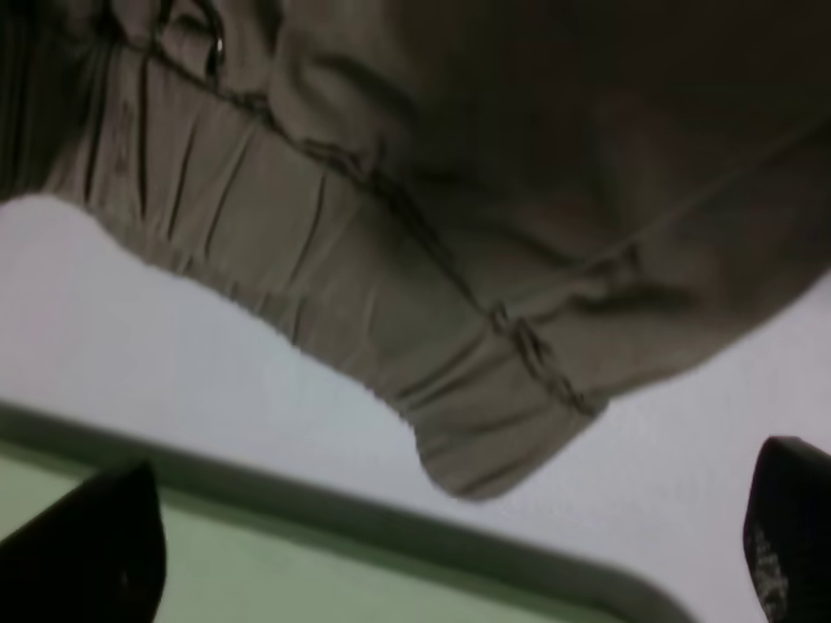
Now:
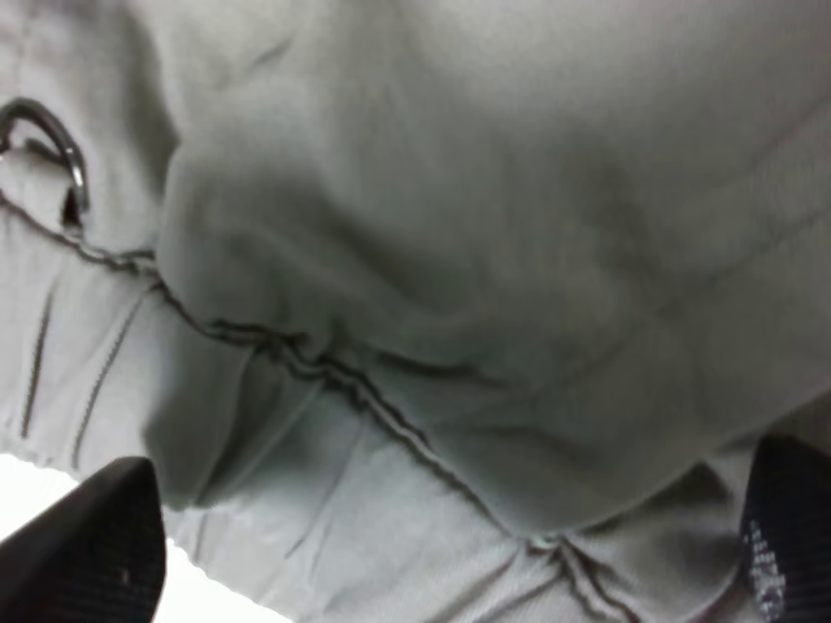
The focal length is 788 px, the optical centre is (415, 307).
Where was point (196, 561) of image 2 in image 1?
[293, 344]
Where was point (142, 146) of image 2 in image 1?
[263, 17]
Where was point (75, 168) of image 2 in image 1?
[216, 36]
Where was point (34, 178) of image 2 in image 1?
[188, 40]
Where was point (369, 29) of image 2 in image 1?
out of view
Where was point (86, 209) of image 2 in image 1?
[221, 62]
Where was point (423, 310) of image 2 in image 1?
[466, 132]
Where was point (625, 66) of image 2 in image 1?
out of view
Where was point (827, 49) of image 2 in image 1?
out of view
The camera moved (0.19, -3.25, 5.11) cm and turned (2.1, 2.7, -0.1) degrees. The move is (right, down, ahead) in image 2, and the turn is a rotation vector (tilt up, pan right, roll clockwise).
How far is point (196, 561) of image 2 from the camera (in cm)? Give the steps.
Match in image 1: (293, 344)
Lens distortion: small
Corrected for the turn = (293, 344) rotated by (-2.1, -2.7, 0.1) degrees = (254, 373)
Parallax in y = 373 - 561 = -188 px
Pixels from centre = 373 - 307 = 66 px
Depth = (focal length * move down - pixels from centre * move ahead) / parallax = (788 * (-3.25) - 66 * 5.11) / (-188) = (-2561 - 337.26) / (-188) = -2898.26 / (-188) = 15.4 cm
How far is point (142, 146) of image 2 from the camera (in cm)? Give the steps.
Match in image 1: (263, 17)
Lens distortion: small
Corrected for the turn = (263, 17) rotated by (-2.1, -2.7, 0.1) degrees = (227, 46)
Parallax in y = 46 - 146 = -100 px
Pixels from centre = 46 - 307 = -261 px
Depth = (focal length * move down - pixels from centre * move ahead) / parallax = (788 * (-3.25) - (-261) * 5.11) / (-100) = (-2561 - (-1333.71)) / (-100) = -1227.29 / (-100) = 12.3 cm
